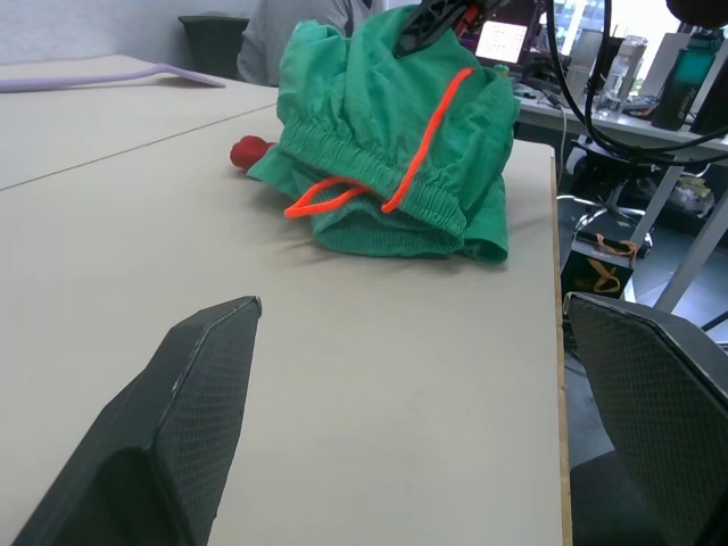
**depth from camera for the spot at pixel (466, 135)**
312 mm.

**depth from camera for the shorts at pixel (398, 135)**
303 mm.

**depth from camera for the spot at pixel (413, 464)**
163 mm.

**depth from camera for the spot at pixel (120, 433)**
57 mm.

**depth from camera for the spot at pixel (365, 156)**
292 mm.

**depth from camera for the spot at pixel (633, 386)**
76 mm.

